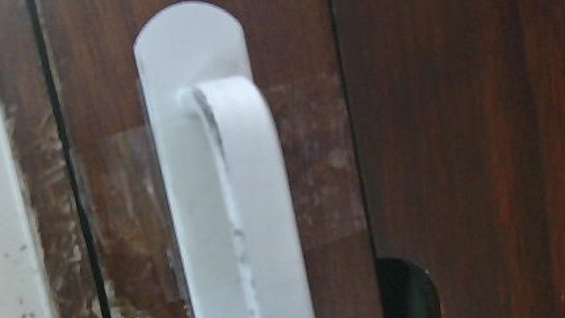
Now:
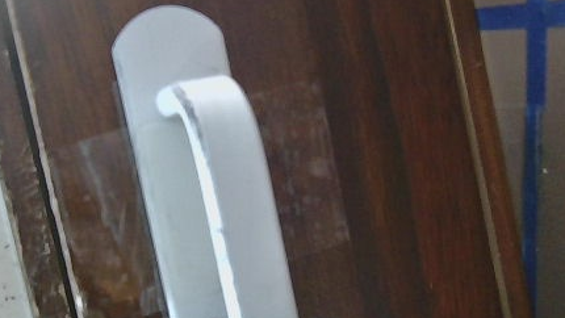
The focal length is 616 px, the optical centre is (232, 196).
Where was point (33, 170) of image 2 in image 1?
[57, 148]
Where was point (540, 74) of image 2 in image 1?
out of view
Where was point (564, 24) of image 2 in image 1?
out of view
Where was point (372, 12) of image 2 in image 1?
out of view
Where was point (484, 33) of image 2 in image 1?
out of view
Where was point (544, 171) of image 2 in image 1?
out of view
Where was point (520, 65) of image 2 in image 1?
out of view
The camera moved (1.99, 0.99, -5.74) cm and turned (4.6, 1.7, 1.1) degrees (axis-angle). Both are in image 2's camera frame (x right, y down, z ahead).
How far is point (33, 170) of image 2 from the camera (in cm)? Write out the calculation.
Same point in image 1: (57, 148)
Lens distortion: small
Without the rotation = (57, 148) rotated by (-4.6, -1.7, -1.1) degrees = (37, 201)
Disparity in y = 201 - 170 = 31 px
Pixels from centre = 201 - 196 = 5 px
Depth = (focal length * move down - pixels from centre * move ahead) / disparity = (616 * 0.99 - 5 * (-5.74)) / 31 = (609.84 - (-28.7)) / 31 = 638.54 / 31 = 20.6 cm
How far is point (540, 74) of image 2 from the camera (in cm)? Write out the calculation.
Same point in image 1: out of view, so can't triangulate
Depth ~ 24.6 cm
